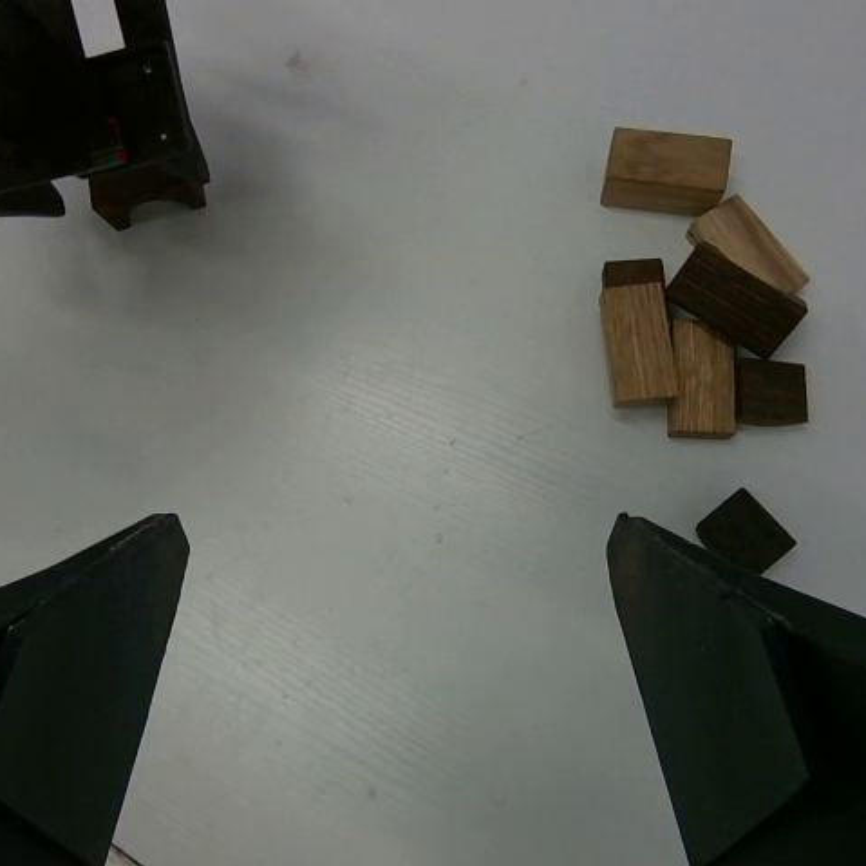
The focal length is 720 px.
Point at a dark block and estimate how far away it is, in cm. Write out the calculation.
Position in the image: (742, 532)
Edges: (717, 509), (771, 565)
Span in the image = √((771 − 717)² + (565 − 509)²) = 78 px
True span ≈ 3.5 cm
Depth = focal length × true span ÷ span in the image = 720 × 3.5 ÷ 78 = 32.3 cm
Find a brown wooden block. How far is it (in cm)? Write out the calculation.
Position in the image: (749, 311)
Edges: (682, 269), (787, 333)
Span in the image = √((787 − 682)² + (333 − 269)²) = 123 px
True span ≈ 5.7 cm
Depth = focal length × true span ÷ span in the image = 720 × 5.7 ÷ 123 = 33.4 cm
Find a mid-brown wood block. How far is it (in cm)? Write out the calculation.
Position in the image: (673, 172)
Edges: (608, 166), (727, 178)
Span in the image = √((727 − 608)² + (178 − 166)²) = 120 px
True span ≈ 5.9 cm
Depth = focal length × true span ÷ span in the image = 720 × 5.9 ÷ 120 = 35.4 cm
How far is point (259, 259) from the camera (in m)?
0.418
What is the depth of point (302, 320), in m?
0.406
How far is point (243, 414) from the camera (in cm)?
40.1
